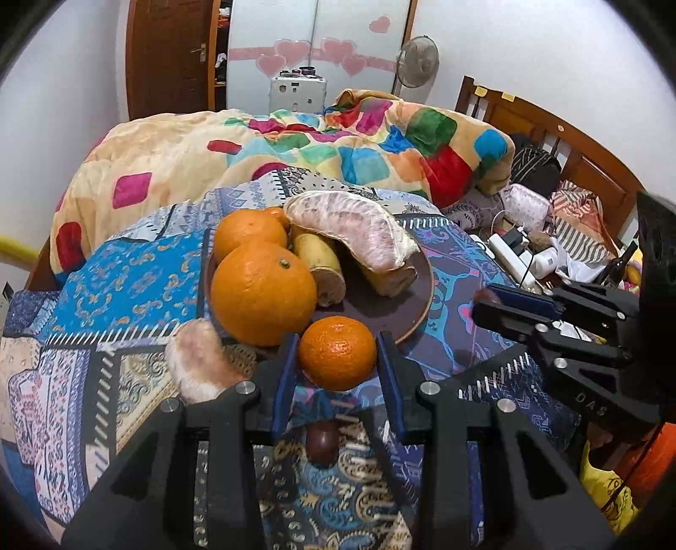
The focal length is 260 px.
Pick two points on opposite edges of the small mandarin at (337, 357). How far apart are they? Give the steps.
Real size ≈ 3.4 cm
Edge pixels: (337, 315), (337, 391)
Size in pixels = 391 − 315 = 76 px
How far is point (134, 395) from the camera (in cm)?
12.7
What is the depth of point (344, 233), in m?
0.194
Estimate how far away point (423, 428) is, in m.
0.064
